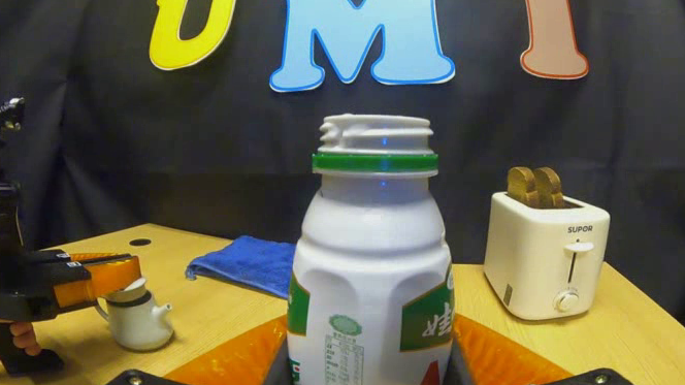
Question: How far off is the point at x=587, y=338 from whoever took this picture?
Answer: 0.281 meters

Question: closer to camera: the point at x=430, y=342 or the point at x=239, y=262?
Answer: the point at x=430, y=342

Question: What distance is the point at x=182, y=238 from the camera at?
Answer: 0.722 meters

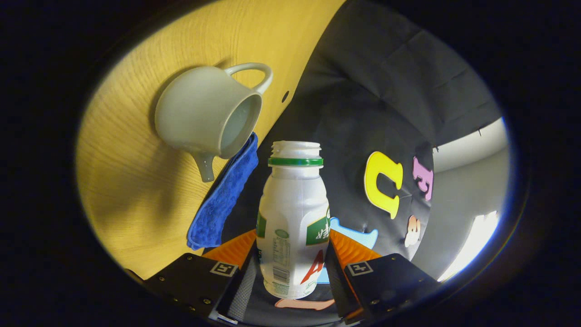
Question: How far off is the point at x=364, y=227 from whoever took this picture?
Answer: 0.476 meters

Question: closer to camera: the point at x=327, y=165 or the point at x=337, y=261?
Answer: the point at x=337, y=261

Question: What distance is the point at x=343, y=151 from the camera at?
Answer: 0.569 meters

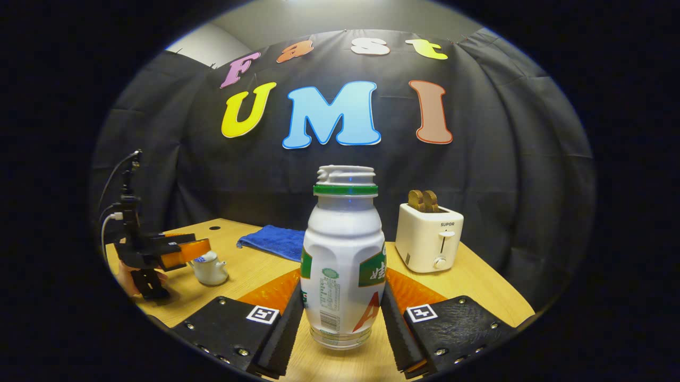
Question: How far off is the point at x=238, y=304 from whoever took this picture?
Answer: 0.062 meters

Question: What distance is the point at x=311, y=138 from the camera at?
Answer: 0.547 meters

